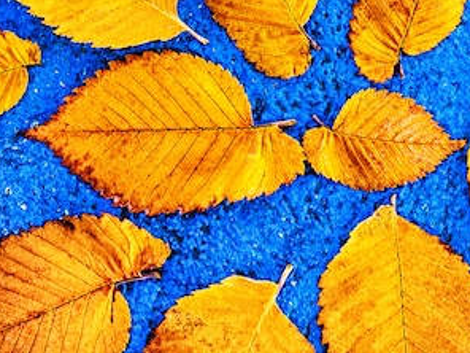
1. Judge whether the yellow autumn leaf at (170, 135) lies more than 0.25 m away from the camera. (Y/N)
Y
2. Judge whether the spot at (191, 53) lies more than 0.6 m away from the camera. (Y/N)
N
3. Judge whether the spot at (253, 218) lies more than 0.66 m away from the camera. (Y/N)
N
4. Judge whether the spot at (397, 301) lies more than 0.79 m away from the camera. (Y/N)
N
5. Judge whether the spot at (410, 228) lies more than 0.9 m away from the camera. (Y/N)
N
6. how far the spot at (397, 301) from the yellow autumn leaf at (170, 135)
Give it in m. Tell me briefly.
I get 0.078 m.
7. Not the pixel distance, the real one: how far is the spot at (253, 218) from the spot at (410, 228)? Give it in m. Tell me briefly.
About 0.045 m, straight-line.
